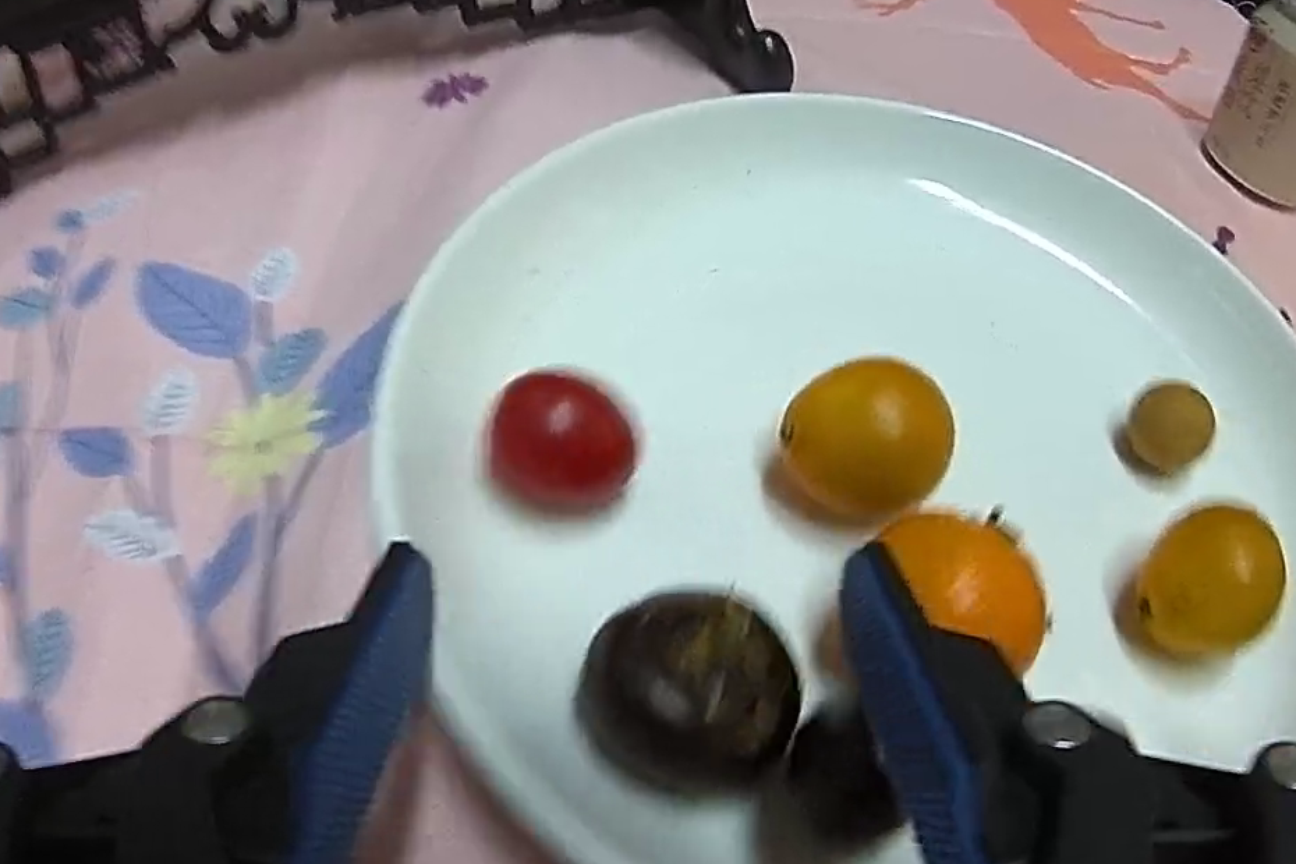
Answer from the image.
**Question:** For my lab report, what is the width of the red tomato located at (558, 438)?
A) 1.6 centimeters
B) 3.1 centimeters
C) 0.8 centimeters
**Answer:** B) 3.1 centimeters

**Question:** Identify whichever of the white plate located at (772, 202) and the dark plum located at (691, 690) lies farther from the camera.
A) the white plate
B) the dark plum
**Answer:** A) the white plate

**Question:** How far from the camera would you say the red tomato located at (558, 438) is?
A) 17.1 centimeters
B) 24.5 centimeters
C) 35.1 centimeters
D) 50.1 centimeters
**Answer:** A) 17.1 centimeters

